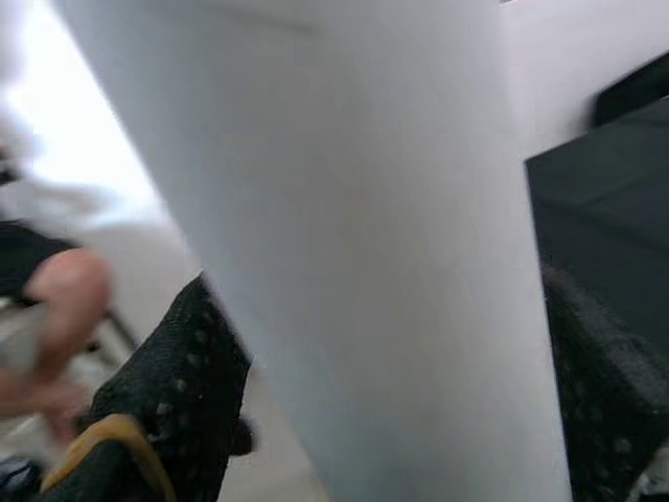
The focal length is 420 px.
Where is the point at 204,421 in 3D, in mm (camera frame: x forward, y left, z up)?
(64, 20, -26)

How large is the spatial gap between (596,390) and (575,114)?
3.225 ft

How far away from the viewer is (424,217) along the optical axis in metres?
0.05

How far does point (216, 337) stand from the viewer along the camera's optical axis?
2.71 inches

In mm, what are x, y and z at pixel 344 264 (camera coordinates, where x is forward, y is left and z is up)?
(51, -1, -2)

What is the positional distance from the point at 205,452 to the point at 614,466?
0.06 meters

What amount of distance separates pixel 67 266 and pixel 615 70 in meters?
1.18

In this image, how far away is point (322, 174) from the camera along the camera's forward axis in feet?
0.15

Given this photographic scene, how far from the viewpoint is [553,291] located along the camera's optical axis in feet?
0.23

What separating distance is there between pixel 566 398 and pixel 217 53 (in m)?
0.07

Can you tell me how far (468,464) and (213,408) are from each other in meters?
0.04

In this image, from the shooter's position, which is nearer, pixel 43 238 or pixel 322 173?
pixel 322 173

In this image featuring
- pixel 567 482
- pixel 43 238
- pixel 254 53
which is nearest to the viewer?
pixel 254 53

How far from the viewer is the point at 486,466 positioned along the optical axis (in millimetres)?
58

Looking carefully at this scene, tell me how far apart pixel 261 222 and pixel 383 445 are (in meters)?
0.03

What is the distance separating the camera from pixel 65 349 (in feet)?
2.91

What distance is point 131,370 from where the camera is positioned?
60 mm

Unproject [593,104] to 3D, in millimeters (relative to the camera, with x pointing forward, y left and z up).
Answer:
(865, -530, 291)

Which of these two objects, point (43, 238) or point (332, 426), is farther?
point (43, 238)

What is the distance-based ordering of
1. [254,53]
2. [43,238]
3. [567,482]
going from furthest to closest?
[43,238] → [567,482] → [254,53]

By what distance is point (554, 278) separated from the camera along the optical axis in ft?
0.24

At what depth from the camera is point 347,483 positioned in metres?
0.06
